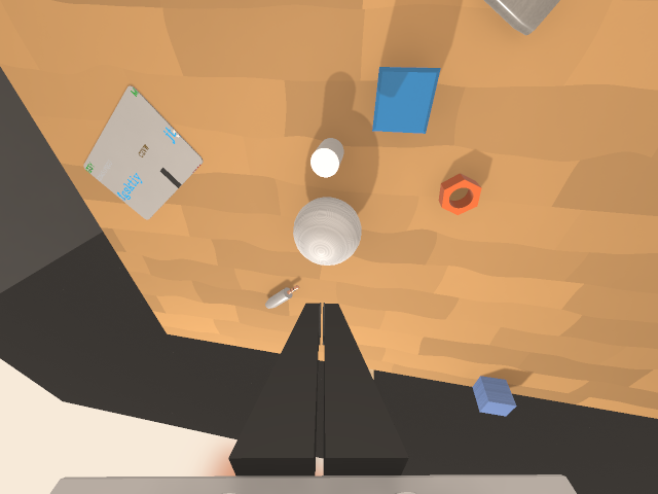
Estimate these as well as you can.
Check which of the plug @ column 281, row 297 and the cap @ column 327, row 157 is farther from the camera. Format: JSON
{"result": "plug"}
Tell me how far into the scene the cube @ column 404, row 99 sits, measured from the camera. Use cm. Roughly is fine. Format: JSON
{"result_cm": 11}
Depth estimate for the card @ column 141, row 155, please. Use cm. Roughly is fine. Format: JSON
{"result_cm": 17}
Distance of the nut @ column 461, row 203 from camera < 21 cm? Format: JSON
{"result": true}
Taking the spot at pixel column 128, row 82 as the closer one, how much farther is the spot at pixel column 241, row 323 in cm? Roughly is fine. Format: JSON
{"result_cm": 13}
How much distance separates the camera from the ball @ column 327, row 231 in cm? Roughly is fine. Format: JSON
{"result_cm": 13}
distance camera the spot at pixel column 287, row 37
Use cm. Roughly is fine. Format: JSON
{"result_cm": 12}
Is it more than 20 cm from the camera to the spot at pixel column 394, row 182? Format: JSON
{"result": false}
